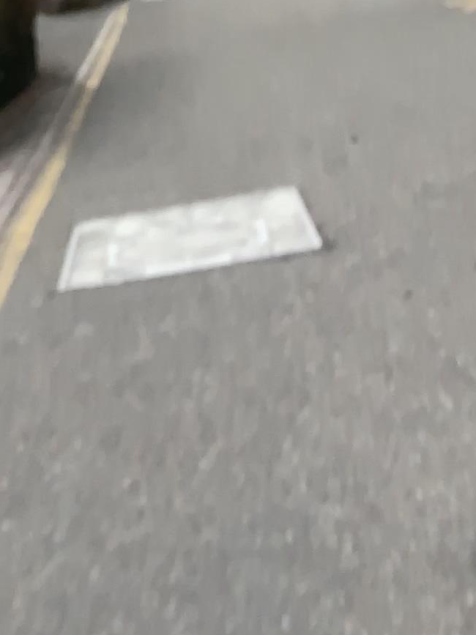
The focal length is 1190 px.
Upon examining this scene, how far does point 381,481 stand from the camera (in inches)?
115

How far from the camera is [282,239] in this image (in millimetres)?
4907

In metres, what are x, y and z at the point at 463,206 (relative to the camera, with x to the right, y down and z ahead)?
(0.92, -0.45, 4.98)

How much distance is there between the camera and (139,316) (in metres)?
4.34

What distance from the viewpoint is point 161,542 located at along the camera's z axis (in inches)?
110

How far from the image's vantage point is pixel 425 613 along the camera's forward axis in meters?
2.37

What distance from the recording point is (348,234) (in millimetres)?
4857

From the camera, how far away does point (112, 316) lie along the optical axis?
438 centimetres

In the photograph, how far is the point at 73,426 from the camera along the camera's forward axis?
3524 millimetres

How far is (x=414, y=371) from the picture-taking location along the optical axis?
11.6ft

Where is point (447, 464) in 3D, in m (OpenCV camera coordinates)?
(0.51, 0.36, 2.95)
